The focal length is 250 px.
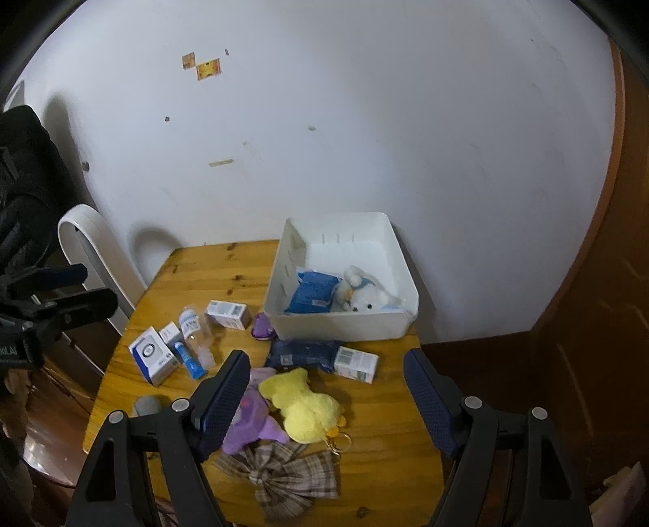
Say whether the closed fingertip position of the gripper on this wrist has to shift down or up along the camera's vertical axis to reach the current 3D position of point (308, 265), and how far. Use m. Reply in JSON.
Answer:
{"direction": "up", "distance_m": 0.074}

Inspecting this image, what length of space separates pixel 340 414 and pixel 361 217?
1.476 ft

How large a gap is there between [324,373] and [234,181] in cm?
51.4

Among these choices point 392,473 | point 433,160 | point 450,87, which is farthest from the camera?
point 433,160

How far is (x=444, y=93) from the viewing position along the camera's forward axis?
0.410 meters

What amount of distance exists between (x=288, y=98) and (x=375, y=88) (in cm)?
19.6

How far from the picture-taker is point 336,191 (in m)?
0.607

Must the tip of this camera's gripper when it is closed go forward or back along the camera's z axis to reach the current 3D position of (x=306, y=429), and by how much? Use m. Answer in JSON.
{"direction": "forward", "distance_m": 0.147}

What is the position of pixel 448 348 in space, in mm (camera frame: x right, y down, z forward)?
(601, 333, 1113)

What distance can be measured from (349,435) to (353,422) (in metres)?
0.021

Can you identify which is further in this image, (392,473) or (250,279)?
(250,279)

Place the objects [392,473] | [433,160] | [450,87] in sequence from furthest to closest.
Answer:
[433,160], [450,87], [392,473]

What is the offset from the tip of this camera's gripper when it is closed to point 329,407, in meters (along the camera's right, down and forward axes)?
(0.002, 0.127, 0.169)

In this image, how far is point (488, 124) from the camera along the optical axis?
0.435 metres

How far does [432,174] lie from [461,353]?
0.914 meters

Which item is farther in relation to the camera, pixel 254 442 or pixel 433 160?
pixel 433 160

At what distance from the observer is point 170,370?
375mm

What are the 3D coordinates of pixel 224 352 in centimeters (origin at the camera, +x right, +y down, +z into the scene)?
(-18.6, 12.9, 41.7)

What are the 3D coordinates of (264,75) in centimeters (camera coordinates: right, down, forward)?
(-14.2, -46.6, 41.1)

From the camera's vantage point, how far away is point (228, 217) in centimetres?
65.6

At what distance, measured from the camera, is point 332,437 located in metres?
0.279

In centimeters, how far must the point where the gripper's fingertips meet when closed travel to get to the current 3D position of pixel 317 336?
27.7

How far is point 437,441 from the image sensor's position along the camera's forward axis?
7.3cm

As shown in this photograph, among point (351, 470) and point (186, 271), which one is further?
point (186, 271)

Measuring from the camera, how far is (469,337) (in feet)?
3.492

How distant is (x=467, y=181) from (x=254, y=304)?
0.615m

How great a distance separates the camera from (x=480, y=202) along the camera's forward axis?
59.2cm
